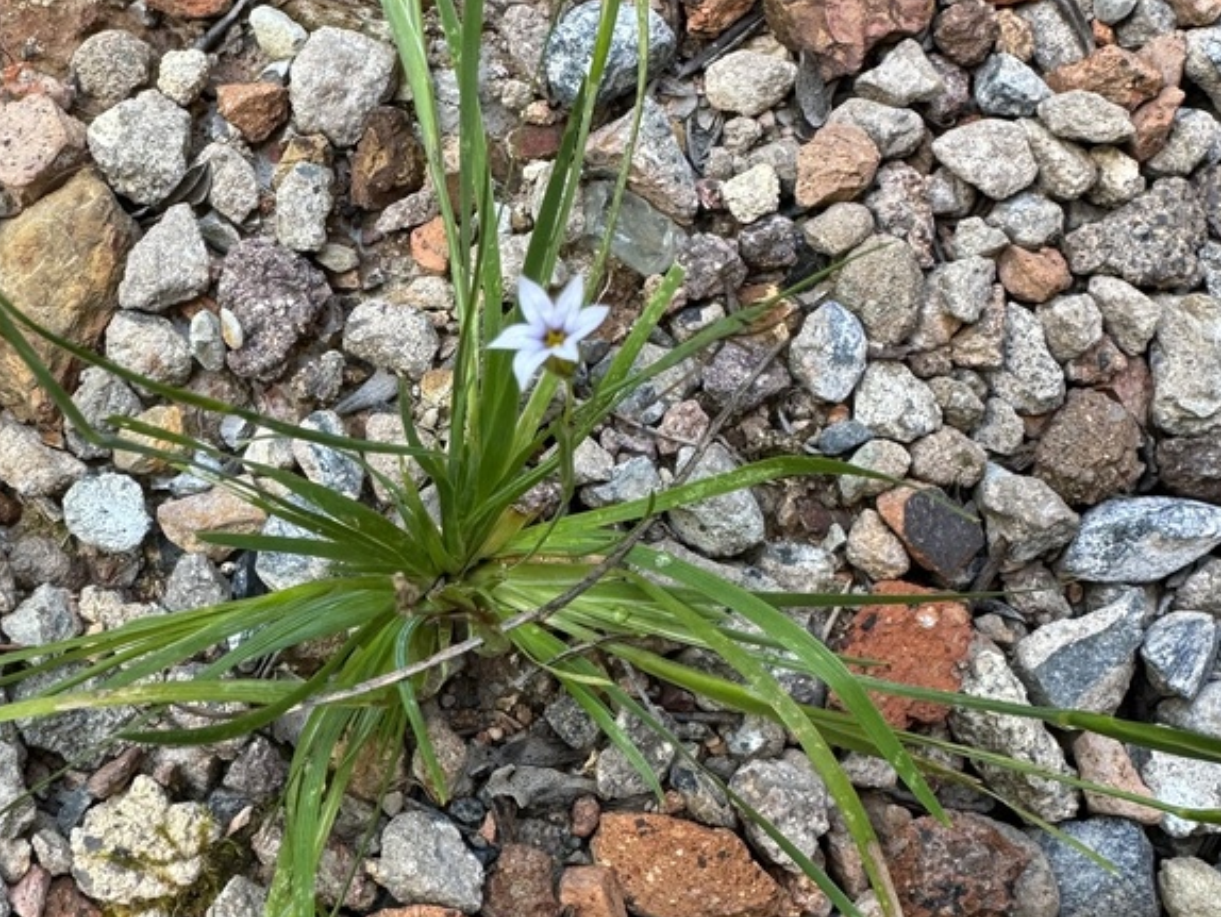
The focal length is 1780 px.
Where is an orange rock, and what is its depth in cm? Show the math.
Pixel: (686, 873)
Endpoints: (594, 837), (785, 913)
Apparent size = sqrt((785 - 594)**2 + (913 - 837)**2) = 206 px
Real size ~ 2.7 cm
Depth = focal length * real size / apparent size = 1780 * 2.7 / 206 = 23.3 cm
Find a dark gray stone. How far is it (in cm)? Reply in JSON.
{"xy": [1107, 879], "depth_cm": 23.4}
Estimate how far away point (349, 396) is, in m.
0.257
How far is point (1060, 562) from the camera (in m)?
0.250
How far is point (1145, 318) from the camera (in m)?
0.254
